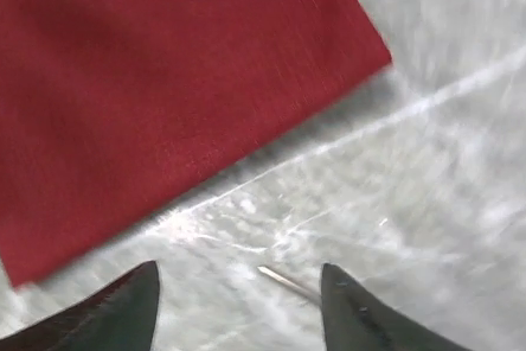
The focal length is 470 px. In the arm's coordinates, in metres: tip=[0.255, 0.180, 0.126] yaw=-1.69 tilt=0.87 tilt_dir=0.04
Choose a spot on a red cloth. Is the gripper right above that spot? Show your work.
Red cloth: pixel (96, 72)
Spot straight below the gripper: (287, 247)
Error right in the image: about -0.112 m
Error up in the image: about 0.102 m
Image right, in the arm's axes = (cos(yaw), sin(yaw)) = (cos(-1.69), sin(-1.69)) = (-0.119, -0.993)
Image up, in the arm's axes = (-sin(yaw), cos(yaw)) = (0.993, -0.119)
Move = error right * image right + error up * image up = -0.112 * (-0.119, -0.993) + 0.102 * (0.993, -0.119) = (0.115, 0.099) m
New position = tip + move = (0.255, 0.180) + (0.115, 0.099) = (0.370, 0.279) m
Distance to move = sqrt(0.115^2 + 0.099^2) = 0.152 m
Lined up (within 0.02 m)? 0.152 >= 0.02, so no
